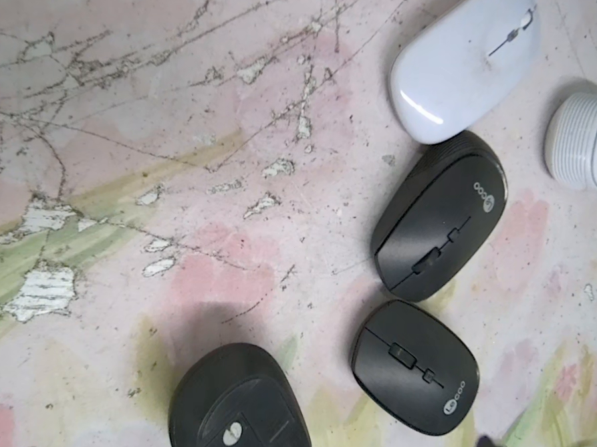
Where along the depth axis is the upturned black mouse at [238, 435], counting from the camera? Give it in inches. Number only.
7.9
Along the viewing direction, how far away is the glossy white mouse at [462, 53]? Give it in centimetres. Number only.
23.3
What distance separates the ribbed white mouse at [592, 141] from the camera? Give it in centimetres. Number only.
28.4
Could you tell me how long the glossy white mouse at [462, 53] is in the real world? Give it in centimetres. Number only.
10.2
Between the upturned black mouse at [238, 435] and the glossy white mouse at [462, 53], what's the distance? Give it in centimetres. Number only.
20.9
